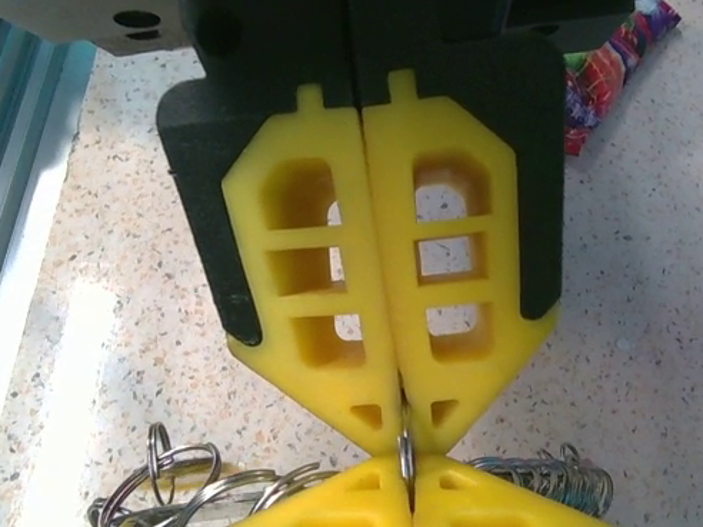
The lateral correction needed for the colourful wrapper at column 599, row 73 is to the right.
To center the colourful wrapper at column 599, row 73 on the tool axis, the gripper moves 11 cm to the right and 3 cm up.
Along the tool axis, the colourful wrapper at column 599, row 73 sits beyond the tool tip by 28 cm.
